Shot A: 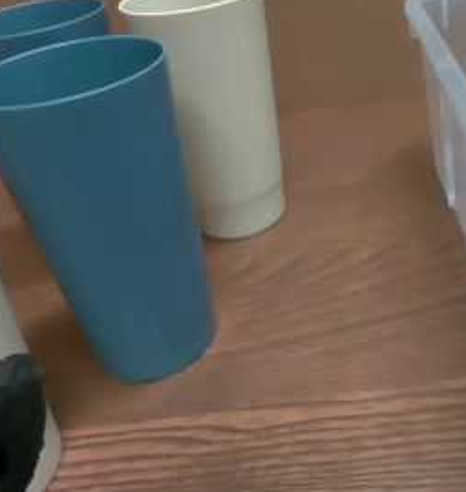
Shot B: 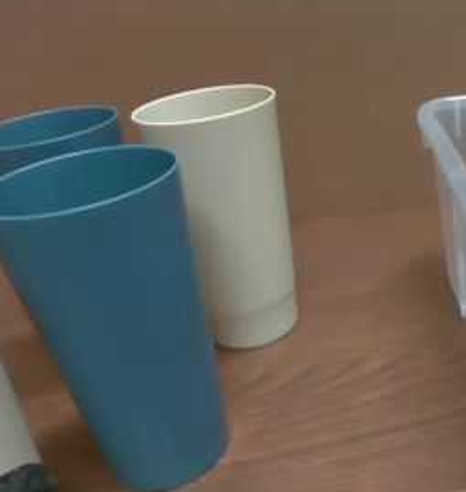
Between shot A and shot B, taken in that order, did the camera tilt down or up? up
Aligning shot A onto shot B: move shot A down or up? down
